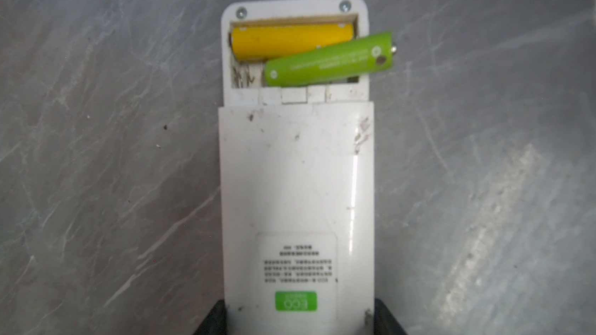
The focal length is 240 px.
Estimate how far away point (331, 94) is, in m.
0.083
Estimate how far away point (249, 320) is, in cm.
8.7
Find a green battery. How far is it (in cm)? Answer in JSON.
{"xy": [356, 57], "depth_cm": 7.7}
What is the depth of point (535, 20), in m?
0.079
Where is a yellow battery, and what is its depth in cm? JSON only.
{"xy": [257, 42], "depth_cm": 8.5}
